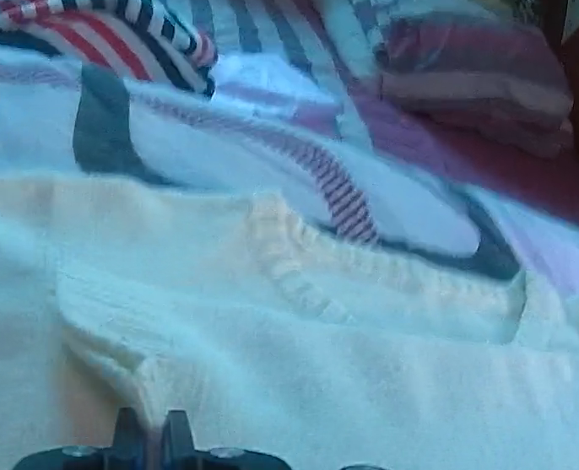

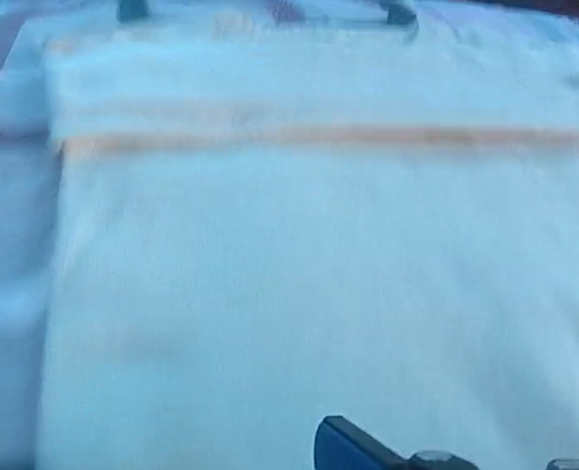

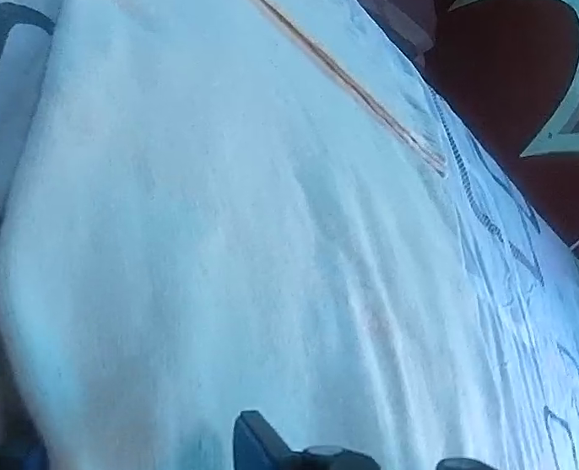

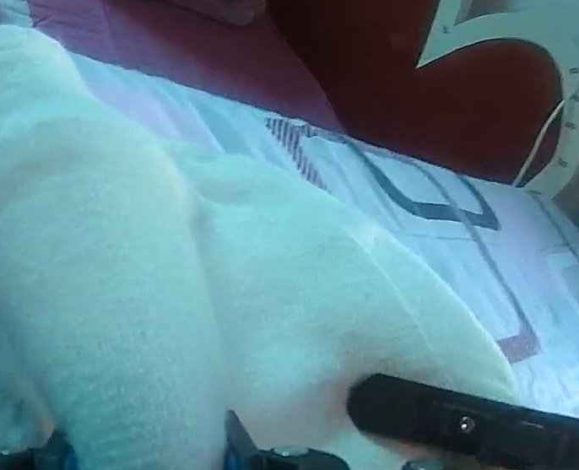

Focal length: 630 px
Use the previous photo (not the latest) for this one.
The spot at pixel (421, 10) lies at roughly 160.9 cm from the camera.
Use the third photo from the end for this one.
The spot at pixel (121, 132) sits 31.3 cm from the camera.
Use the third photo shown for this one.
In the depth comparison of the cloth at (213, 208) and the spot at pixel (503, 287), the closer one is the cloth at (213, 208).
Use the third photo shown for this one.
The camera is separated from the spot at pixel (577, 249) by 133.7 cm.
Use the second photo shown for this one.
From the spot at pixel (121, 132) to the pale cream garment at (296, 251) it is 12.1 cm.
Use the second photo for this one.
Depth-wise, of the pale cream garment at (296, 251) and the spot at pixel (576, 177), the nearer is the pale cream garment at (296, 251).
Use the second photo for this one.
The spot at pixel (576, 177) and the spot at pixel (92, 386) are 27.7 cm apart.
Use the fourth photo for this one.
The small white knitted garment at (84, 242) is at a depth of 15.1 cm.
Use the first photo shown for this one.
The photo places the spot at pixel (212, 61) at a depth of 83.3 cm.
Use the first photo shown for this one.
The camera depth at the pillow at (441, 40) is 123.8 cm.
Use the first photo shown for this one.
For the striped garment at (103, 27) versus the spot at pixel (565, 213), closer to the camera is the striped garment at (103, 27).
